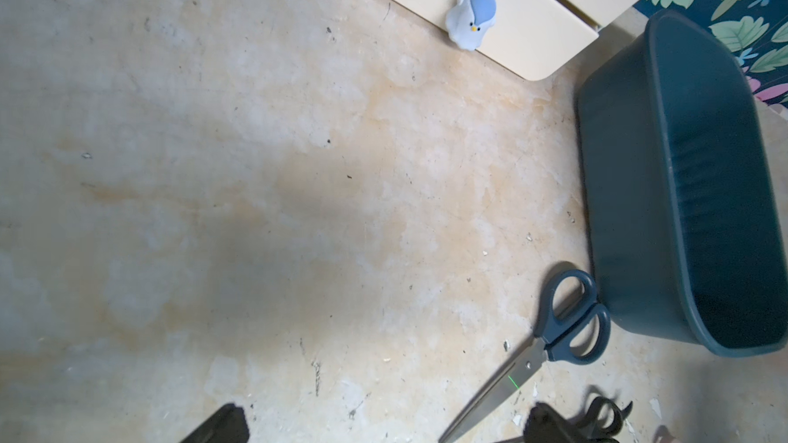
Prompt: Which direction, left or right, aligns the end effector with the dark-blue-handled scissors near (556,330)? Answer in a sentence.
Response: The dark-blue-handled scissors near (556,330) is positioned to the gripper's right.

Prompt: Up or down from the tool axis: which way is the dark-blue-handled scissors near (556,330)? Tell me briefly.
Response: You'd move down.

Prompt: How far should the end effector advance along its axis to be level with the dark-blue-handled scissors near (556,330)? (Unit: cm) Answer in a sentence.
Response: The along-axis distance from the fingertips to the dark-blue-handled scissors near (556,330) works out to 10.4 centimeters.

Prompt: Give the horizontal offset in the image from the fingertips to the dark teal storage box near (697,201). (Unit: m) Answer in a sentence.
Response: The off-center distance of the dark teal storage box near (697,201) from the gripper centerline is 0.300 meters to the right.

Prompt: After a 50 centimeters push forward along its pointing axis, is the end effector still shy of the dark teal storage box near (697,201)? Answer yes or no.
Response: No

